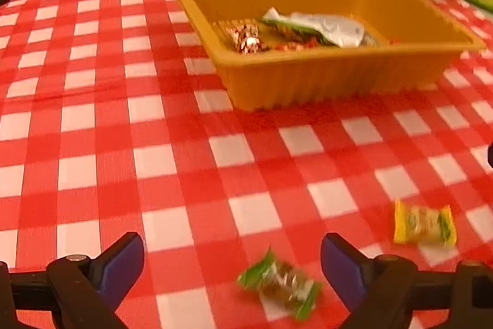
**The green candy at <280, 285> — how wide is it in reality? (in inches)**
0.9in or so.

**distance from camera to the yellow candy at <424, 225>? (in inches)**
It's roughly 8.9in from the lens.

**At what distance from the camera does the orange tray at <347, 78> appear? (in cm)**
Close to 30.1cm.

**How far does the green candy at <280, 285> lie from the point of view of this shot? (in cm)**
18.9cm or so.

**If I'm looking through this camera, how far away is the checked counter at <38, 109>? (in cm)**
Approximately 29.3cm.

